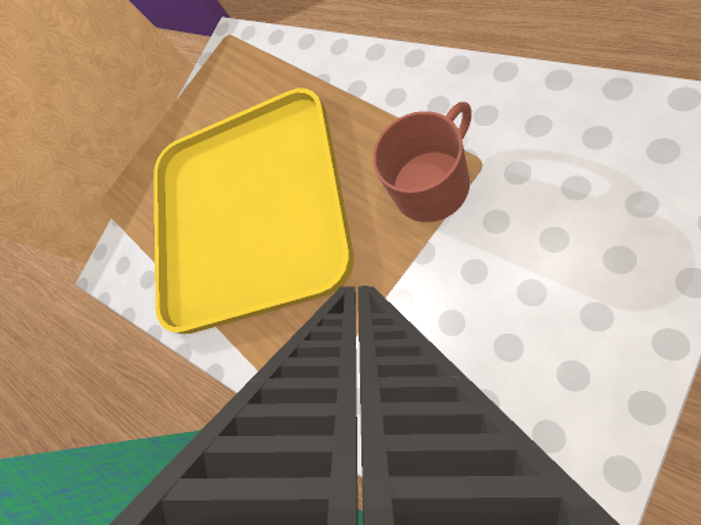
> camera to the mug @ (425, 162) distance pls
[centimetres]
48.7 centimetres
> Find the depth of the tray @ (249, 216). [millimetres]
558 millimetres
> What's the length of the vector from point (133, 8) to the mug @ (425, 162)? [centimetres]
73.9 centimetres
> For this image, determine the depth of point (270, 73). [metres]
0.622 metres
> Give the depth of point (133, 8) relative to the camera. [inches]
32.7 inches
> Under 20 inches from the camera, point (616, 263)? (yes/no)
yes
